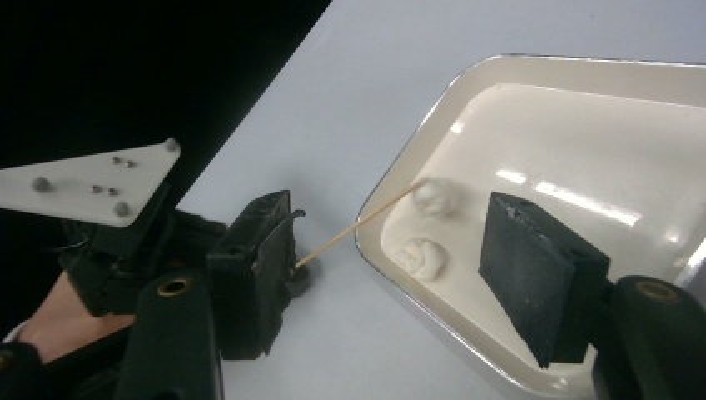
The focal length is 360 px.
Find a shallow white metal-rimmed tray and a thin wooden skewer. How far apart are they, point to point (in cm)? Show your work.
Shallow white metal-rimmed tray: pixel (571, 134), depth ≈ 18.5 cm
Thin wooden skewer: pixel (413, 187), depth ≈ 23.1 cm
Offset in the image plane ≈ 7.8 cm
Depth offset = 23.1 − 18.5 = 4.6 cm
Total distance = √(offset in the image plane² + depth offset²) = √(7.8² + 4.6²) = 9.1 cm
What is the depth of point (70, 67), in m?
0.726
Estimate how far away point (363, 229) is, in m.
0.226
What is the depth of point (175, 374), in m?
0.050
